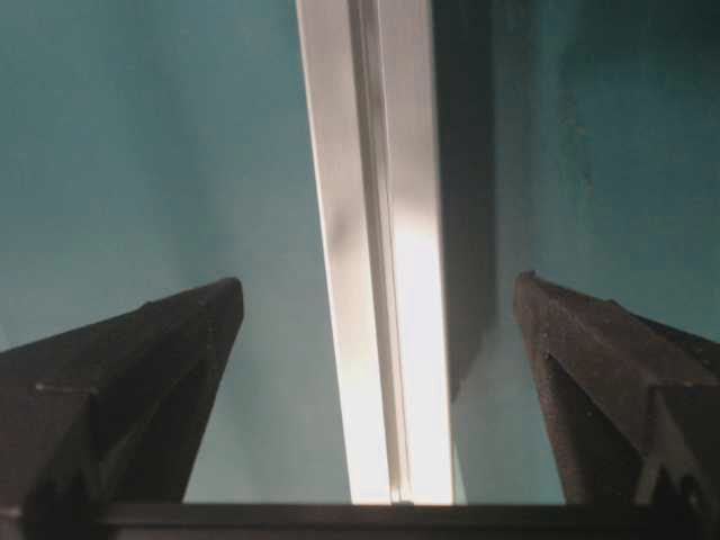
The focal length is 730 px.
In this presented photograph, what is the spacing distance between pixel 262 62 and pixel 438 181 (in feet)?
0.25

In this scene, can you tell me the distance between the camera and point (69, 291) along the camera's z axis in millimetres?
245

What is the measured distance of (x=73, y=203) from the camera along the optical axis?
0.23 metres

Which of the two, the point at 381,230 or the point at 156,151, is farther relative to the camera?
the point at 156,151

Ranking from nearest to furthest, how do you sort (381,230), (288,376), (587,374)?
(587,374) → (381,230) → (288,376)

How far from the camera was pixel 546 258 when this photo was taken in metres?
0.23

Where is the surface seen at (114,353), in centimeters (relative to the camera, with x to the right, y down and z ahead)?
(-3.3, 1.0, 10.0)

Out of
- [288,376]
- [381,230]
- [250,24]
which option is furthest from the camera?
[288,376]

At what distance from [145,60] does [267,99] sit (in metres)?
0.04

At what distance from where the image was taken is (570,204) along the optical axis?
22.0cm

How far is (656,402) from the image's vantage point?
0.09 metres

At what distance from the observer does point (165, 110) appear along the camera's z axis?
218 millimetres

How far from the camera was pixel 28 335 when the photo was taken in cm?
25.3

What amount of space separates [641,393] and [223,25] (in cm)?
16.1

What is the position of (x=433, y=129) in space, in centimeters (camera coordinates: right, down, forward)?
(1.7, -3.2, 15.7)

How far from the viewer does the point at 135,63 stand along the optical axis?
21.3 centimetres

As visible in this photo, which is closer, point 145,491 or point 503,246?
point 145,491

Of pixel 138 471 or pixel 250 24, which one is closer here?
pixel 138 471

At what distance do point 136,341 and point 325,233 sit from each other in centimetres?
6.7

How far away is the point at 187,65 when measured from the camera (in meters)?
0.21

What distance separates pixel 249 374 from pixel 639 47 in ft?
0.52

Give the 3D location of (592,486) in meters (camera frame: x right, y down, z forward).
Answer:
(0.040, 0.034, 0.122)

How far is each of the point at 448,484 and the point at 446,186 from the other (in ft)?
0.28
